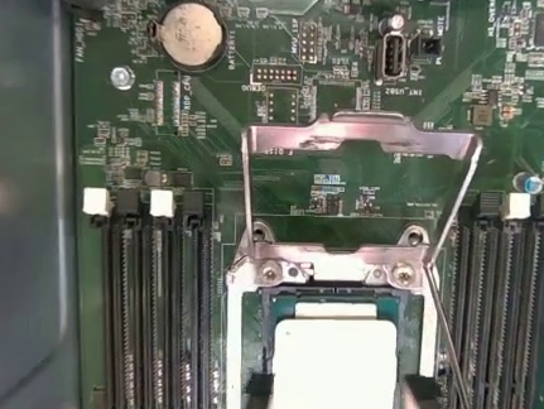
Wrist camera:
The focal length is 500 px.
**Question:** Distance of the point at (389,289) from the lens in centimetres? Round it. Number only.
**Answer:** 18

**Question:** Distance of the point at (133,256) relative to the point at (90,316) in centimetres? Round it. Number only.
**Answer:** 3

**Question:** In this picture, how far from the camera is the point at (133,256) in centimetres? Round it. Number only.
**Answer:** 18

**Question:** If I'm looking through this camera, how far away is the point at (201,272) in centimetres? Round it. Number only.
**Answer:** 18

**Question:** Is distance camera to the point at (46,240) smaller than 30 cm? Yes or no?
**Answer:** Yes

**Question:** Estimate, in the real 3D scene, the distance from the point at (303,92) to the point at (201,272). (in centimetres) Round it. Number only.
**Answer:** 7

